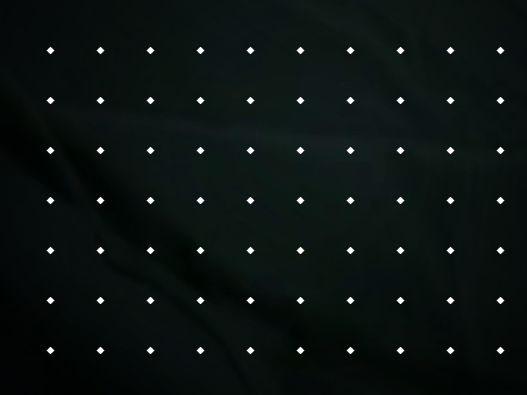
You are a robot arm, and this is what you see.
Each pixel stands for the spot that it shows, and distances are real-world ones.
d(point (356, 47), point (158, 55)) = 4 inches
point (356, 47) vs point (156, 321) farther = Point (356, 47)
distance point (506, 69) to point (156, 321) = 10 inches
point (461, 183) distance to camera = 15 inches
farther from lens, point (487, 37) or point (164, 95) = Point (487, 37)
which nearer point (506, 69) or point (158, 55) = Point (158, 55)
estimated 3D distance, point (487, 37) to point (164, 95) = 8 inches
